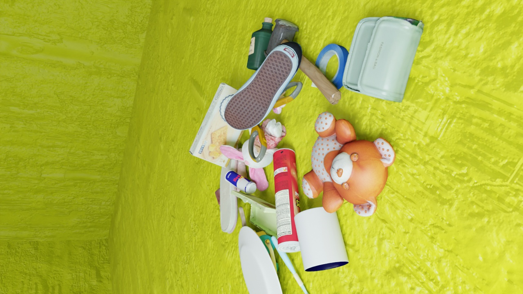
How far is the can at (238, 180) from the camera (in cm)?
94.5
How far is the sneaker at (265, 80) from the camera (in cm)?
79.9
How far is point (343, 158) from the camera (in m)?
0.586
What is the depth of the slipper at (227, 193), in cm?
103.6
